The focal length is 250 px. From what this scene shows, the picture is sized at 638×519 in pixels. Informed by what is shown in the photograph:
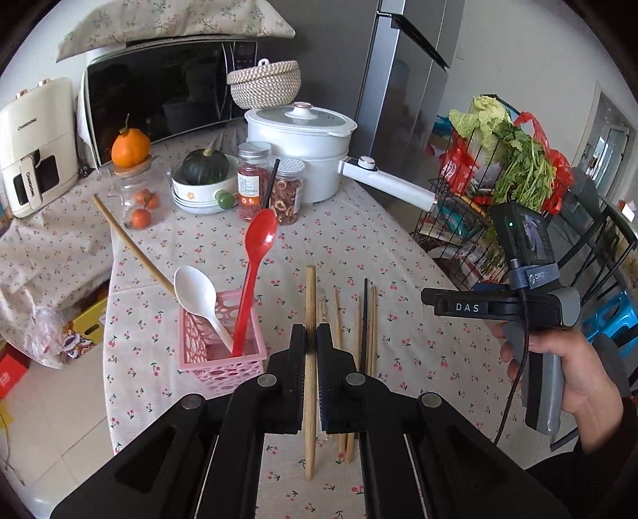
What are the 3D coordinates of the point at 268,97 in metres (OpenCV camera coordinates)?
(-0.094, -0.372, 0.428)

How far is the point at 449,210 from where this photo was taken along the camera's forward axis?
1.729 feet

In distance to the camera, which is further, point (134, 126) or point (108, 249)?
point (108, 249)

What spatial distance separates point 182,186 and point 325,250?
298 millimetres

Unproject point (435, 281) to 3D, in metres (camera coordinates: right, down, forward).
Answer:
(0.233, 0.023, 0.419)

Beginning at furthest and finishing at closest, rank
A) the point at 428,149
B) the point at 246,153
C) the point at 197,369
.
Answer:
the point at 428,149
the point at 246,153
the point at 197,369

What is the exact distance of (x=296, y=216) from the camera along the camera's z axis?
494 mm

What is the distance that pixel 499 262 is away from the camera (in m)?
0.43

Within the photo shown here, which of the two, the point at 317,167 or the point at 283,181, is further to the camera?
the point at 317,167

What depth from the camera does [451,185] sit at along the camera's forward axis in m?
0.49

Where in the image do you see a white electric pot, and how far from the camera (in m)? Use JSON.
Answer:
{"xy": [303, 152], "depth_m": 0.410}

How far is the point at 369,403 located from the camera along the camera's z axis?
0.205ft

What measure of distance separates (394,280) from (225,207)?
0.32 metres

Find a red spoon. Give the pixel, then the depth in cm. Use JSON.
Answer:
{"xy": [255, 260], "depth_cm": 21.4}

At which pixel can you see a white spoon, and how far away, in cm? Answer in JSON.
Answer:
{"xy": [199, 296], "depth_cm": 21.1}

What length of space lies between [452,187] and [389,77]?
0.34m

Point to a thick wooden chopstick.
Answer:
(310, 304)

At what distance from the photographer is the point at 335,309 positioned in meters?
0.35

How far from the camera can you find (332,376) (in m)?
0.08

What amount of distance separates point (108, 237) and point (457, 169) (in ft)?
2.90

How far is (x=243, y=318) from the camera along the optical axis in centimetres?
22.1

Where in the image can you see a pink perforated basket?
(215, 339)

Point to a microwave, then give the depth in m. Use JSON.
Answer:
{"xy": [160, 92], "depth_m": 0.362}
